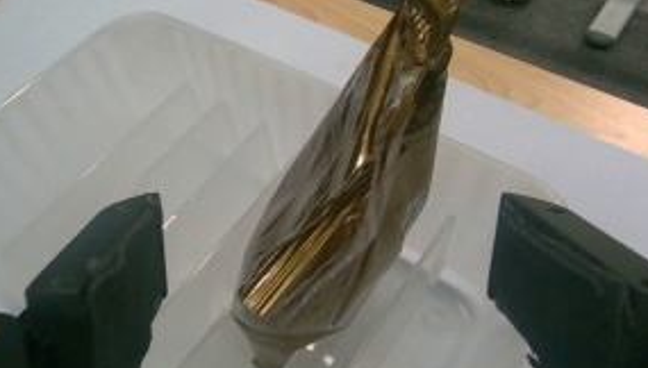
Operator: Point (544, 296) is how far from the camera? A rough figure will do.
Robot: That's 8 cm.
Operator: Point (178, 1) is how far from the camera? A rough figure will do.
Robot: That's 41 cm.
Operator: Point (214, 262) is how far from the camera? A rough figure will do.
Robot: That's 22 cm.
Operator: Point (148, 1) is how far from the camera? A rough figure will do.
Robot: That's 41 cm.
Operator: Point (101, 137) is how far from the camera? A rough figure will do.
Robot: That's 26 cm.
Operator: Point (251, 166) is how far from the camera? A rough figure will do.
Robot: That's 25 cm.
